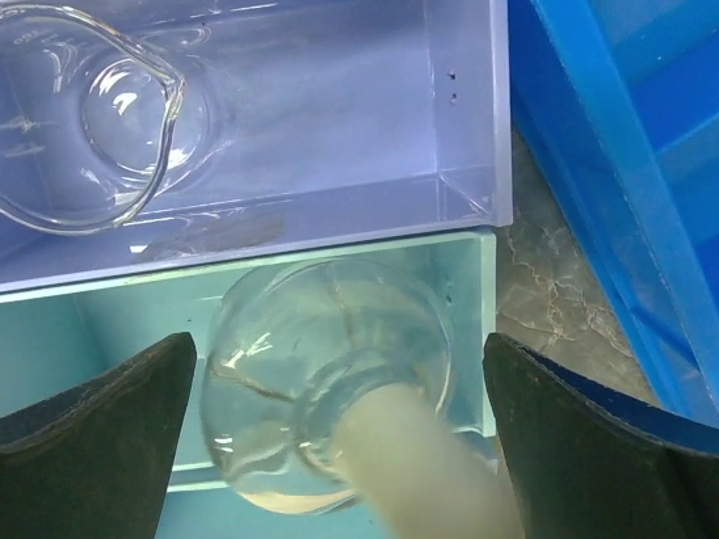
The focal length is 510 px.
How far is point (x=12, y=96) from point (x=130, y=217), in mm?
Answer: It's about 59 millimetres.
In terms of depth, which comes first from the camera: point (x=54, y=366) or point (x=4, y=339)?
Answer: Point (x=4, y=339) is closest.
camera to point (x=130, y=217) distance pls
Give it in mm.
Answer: I'd estimate 200 millimetres.
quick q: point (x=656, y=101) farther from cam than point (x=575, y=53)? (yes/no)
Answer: yes
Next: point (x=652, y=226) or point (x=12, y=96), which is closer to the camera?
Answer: Going with point (x=652, y=226).
